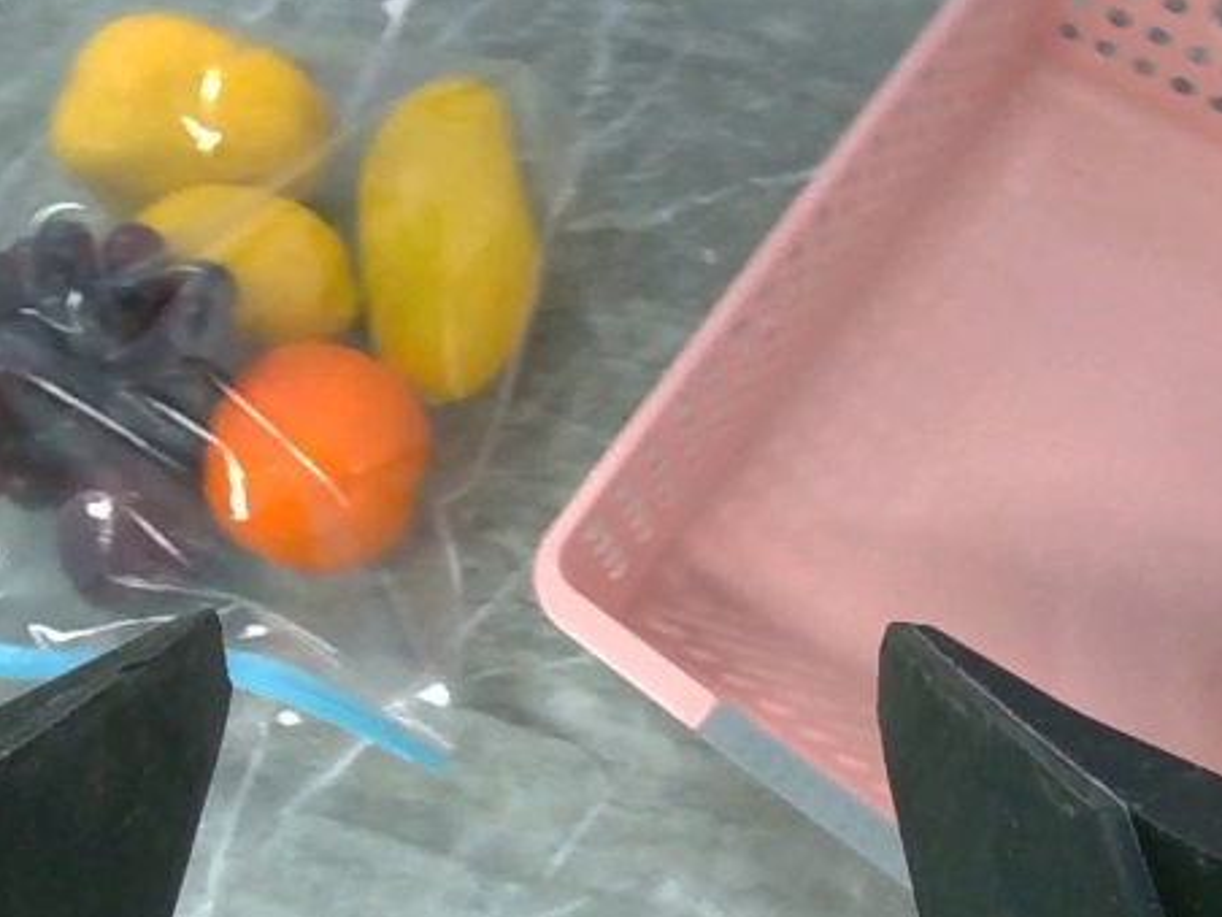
> Which horizontal direction must the pink basket at (1136, 396) itself travel to be centred in the picture?
left
> Is the food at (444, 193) too wide to go between the gripper's fingers at their full opening of 10 centimeters?
no
> If the robot picked up the pink basket at (1136, 396) and carried it over to the food, would it move up or down in the image?
up
